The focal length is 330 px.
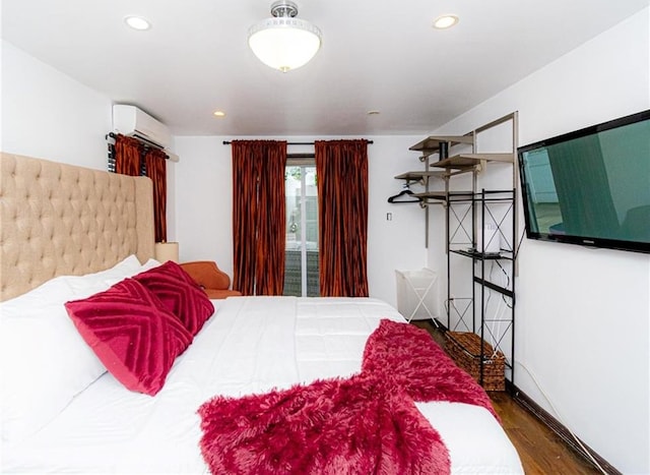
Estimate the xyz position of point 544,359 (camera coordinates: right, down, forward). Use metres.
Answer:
(1.50, 0.83, 2.25)

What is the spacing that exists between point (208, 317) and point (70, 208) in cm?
108

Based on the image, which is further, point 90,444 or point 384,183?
point 384,183

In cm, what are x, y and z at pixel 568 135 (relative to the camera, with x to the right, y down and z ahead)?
(137, -57, 185)

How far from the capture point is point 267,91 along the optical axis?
259cm

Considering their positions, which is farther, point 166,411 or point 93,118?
point 93,118

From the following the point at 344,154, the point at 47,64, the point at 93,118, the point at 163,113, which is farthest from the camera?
the point at 344,154

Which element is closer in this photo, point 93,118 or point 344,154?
point 93,118

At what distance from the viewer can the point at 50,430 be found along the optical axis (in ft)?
3.71

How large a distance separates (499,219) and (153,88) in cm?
295

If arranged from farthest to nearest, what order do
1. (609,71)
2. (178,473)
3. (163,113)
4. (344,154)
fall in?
(344,154), (163,113), (609,71), (178,473)

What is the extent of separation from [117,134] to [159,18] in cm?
150

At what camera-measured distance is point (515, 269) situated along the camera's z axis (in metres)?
2.52

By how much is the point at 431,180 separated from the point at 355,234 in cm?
116

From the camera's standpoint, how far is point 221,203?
4133mm

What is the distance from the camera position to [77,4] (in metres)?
1.50

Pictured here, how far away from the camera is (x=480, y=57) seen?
207 cm

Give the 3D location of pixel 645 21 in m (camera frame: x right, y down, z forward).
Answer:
(1.53, -1.03, 1.58)

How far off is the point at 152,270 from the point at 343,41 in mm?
1797

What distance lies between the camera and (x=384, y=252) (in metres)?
4.27

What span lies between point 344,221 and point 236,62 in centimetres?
229

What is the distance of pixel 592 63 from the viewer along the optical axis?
1855 millimetres

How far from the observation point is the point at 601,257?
5.96 ft
